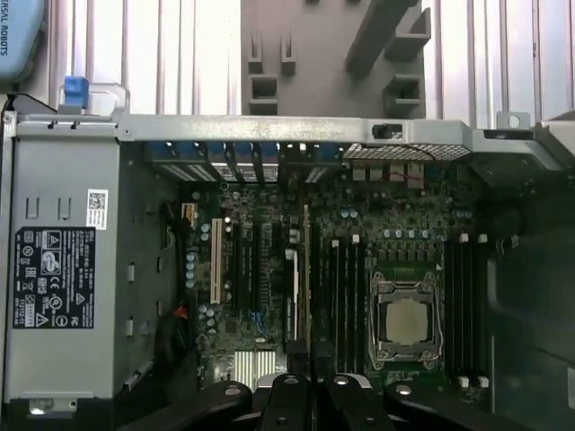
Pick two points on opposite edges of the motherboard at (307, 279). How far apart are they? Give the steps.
Actual size ≈ 27.2 cm
Endpoints: (186, 285), (444, 273)
Size in the image = √((444 − 186)² + (285 − 273)²) = 258 px
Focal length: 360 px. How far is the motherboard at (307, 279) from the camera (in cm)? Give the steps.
Depth = focal length × actual size ÷ size in the image = 360 × 27.2 ÷ 258 = 38.0 cm
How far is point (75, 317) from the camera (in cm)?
22.3
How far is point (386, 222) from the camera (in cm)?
38.0
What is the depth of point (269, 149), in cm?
26.0
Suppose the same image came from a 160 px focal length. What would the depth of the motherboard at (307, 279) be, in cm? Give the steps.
Depth = focal length × actual size ÷ size in the image = 160 × 27.2 ÷ 258 = 16.9 cm
